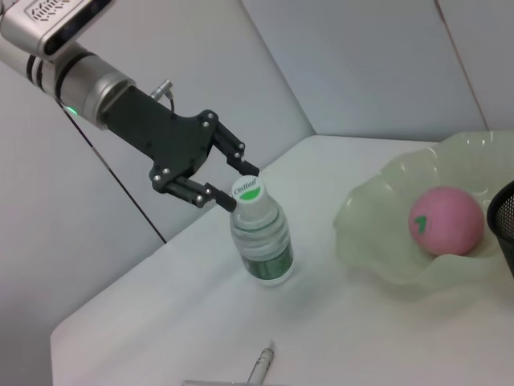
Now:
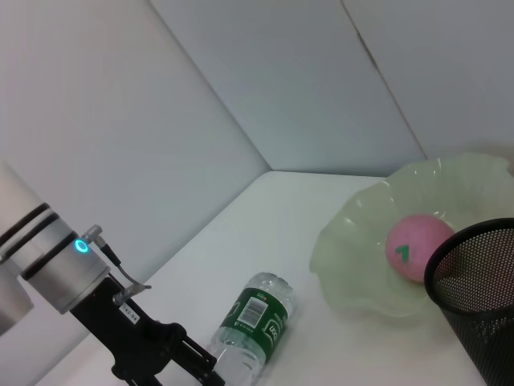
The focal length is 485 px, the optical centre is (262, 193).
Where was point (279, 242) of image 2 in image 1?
[312, 201]
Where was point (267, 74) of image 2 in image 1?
[325, 31]
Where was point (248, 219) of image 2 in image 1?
[284, 178]
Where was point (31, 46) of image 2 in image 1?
out of view
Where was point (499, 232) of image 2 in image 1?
out of view
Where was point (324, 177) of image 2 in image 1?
[367, 145]
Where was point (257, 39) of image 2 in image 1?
out of view
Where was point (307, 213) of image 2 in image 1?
[345, 177]
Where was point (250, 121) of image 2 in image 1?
[300, 82]
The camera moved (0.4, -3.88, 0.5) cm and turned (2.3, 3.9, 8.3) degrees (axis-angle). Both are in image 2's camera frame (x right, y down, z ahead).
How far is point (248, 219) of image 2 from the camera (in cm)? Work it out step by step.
Same point in image 1: (284, 178)
Lens distortion: small
With the camera's turn undone = (284, 178) rotated by (-2.3, -3.9, -8.3) degrees = (250, 197)
Shift in y = 197 - 219 = -22 px
Pixels from centre = 197 - 193 = 4 px
Depth = (focal length * move down - pixels from centre * move ahead) / shift = (485 * (-3.88) - 4 * 0.5) / (-22) = (-1881.8 - 2) / (-22) = -1883.8 / (-22) = 85.6 cm
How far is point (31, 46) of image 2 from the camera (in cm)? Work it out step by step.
Same point in image 1: out of view, so can't triangulate
Depth ≈ 79.5 cm
